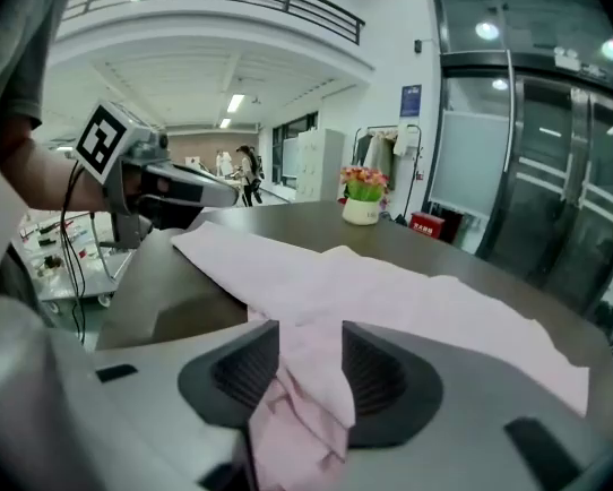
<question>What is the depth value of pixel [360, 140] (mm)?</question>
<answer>about 2027 mm</answer>
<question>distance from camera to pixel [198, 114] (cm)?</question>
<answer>about 384.2 cm</answer>
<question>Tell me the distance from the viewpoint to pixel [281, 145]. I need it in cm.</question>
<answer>about 552.4 cm</answer>
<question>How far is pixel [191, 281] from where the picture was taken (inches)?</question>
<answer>about 9.7 in</answer>
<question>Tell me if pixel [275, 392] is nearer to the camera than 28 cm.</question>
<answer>yes</answer>
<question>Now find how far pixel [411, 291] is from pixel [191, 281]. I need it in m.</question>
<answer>about 0.356 m</answer>
